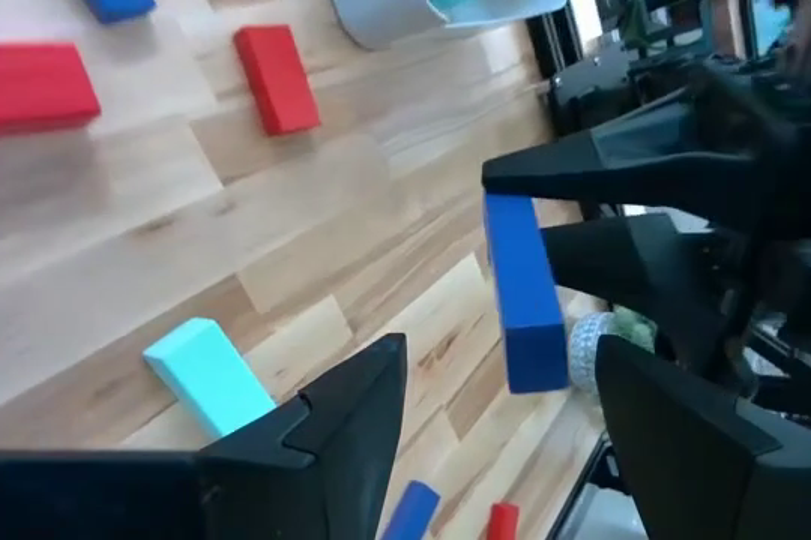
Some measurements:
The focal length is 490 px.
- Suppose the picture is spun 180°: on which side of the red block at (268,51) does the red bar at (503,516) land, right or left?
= left
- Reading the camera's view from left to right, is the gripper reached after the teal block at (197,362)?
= yes
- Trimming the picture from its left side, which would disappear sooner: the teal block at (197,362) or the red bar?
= the teal block
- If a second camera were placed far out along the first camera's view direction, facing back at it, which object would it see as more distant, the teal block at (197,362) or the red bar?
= the teal block
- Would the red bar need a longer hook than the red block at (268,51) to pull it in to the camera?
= yes
